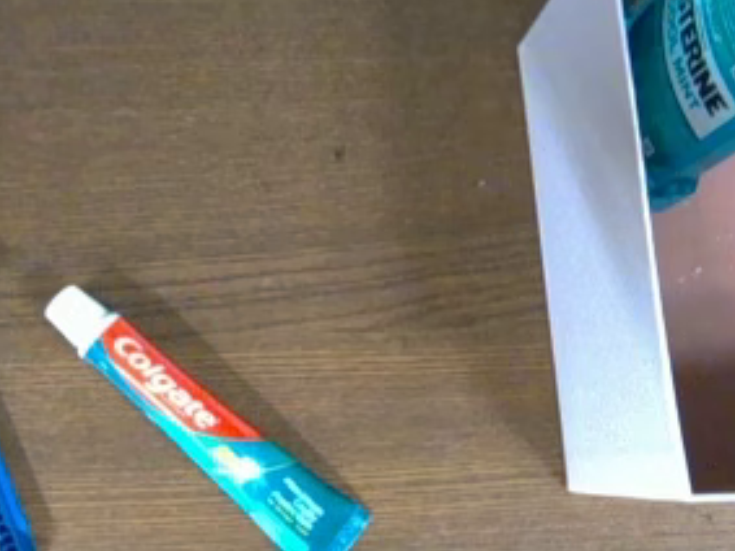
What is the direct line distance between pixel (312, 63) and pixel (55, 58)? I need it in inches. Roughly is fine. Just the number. 4
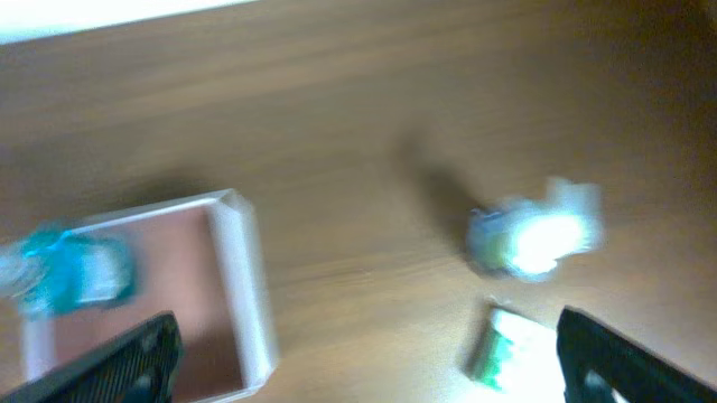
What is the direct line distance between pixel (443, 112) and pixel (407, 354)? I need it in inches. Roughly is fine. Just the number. 12
